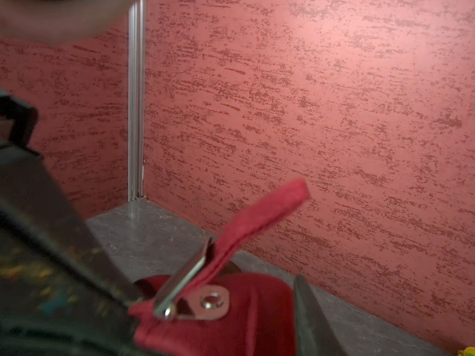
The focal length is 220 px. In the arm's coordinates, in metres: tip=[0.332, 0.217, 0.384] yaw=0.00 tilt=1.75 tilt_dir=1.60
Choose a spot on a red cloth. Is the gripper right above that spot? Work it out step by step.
Red cloth: pixel (253, 335)
Spot straight below the gripper: (269, 289)
Error right in the image ≈ -0.006 m
Error up in the image ≈ -0.026 m
Image right, in the arm's axes = (cos(yaw), sin(yaw)) = (cos(0.00), sin(0.00)) = (1.000, 0.000)
Image up, in the arm's axes = (-sin(yaw), cos(yaw)) = (0.000, 1.000)
Move = error right · image right + error up · image up = -0.006 · (1.000, 0.000) + (-0.026) · (0.000, 1.000) = (-0.006, -0.026) m
New position = tip + move = (0.332, 0.217) + (-0.006, -0.026) = (0.326, 0.191) m
Length of the move = √((-0.006)² + (-0.026)²) = 0.027 m
Lined up (within 0.02 m)? 0.027 ≥ 0.02, so no
